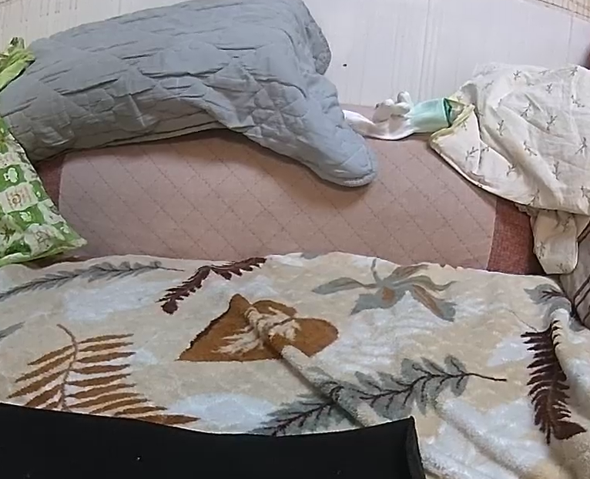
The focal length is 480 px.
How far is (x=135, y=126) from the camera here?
61.6 centimetres

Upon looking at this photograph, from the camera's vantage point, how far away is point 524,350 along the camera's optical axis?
0.407m

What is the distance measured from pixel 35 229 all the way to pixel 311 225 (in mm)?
364

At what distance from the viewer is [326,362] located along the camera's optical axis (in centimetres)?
38.1

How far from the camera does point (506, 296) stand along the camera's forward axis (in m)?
0.518

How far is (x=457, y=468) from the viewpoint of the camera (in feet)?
0.816

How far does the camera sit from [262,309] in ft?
1.512

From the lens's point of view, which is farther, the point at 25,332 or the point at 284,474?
the point at 25,332

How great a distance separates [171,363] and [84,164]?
419mm

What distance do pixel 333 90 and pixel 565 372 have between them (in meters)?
0.475

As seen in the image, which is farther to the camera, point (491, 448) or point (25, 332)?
point (25, 332)

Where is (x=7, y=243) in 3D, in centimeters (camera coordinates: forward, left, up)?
(54.7, 37.8, 1.9)

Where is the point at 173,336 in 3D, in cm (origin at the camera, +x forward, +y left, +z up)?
(40.5, 10.8, -8.2)

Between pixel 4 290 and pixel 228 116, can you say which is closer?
pixel 4 290

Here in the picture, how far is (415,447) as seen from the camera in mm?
248

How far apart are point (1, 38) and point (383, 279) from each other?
999 mm

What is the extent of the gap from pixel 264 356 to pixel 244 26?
48.3 centimetres

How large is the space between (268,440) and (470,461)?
0.132m

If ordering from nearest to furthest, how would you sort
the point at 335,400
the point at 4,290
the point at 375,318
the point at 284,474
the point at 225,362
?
1. the point at 284,474
2. the point at 335,400
3. the point at 225,362
4. the point at 375,318
5. the point at 4,290

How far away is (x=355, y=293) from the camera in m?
0.502

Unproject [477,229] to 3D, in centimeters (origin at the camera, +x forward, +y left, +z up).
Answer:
(62.8, -25.1, 2.3)

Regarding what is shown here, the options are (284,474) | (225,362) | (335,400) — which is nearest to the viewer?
(284,474)

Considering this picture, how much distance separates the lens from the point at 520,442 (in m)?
0.269
